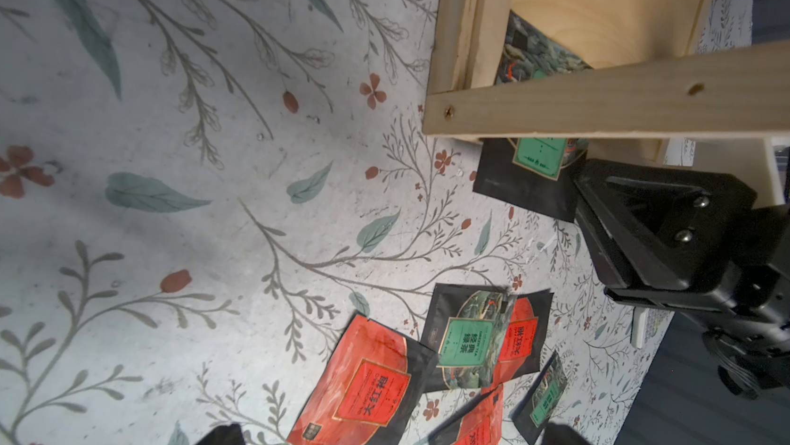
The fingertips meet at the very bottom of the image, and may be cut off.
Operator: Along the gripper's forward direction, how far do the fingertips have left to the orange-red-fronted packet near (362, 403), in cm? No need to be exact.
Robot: 8 cm
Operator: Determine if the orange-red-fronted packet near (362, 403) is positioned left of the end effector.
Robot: Yep
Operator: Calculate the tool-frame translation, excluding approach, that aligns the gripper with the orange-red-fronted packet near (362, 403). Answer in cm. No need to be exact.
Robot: Left 2 cm; down 8 cm
